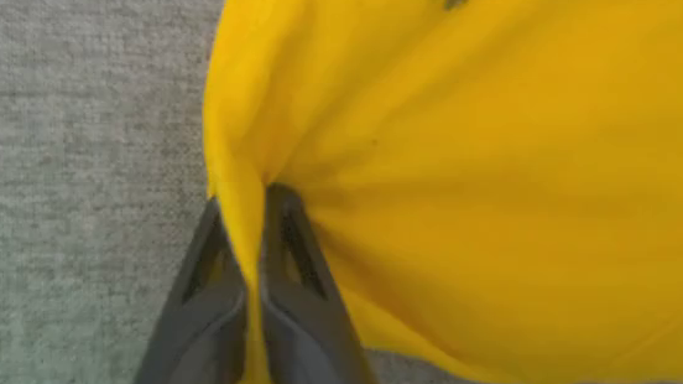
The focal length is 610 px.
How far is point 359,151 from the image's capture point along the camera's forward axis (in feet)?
0.326

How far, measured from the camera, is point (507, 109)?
0.104 metres

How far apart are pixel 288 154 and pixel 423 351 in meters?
0.038

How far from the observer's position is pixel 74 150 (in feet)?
0.302

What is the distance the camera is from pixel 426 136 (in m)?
0.101

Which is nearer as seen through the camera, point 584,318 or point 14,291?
point 14,291

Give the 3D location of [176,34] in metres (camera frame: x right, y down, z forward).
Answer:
(-0.027, -0.026, 0.096)

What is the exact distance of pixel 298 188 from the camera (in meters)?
0.099

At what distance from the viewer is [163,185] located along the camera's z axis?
0.312 feet

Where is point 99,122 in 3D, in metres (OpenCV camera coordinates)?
(-0.038, -0.011, 0.093)

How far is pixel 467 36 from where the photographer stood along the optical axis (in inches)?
3.98

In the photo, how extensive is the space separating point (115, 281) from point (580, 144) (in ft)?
0.259

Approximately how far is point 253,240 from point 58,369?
36 mm

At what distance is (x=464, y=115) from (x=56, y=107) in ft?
0.215

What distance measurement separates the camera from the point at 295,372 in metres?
0.073

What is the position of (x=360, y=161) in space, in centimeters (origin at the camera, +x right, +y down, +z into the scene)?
(0.3, -0.5, 10.0)

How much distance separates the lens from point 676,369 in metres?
0.116

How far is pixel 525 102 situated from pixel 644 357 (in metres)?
0.049

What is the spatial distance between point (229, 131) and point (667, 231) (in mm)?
78
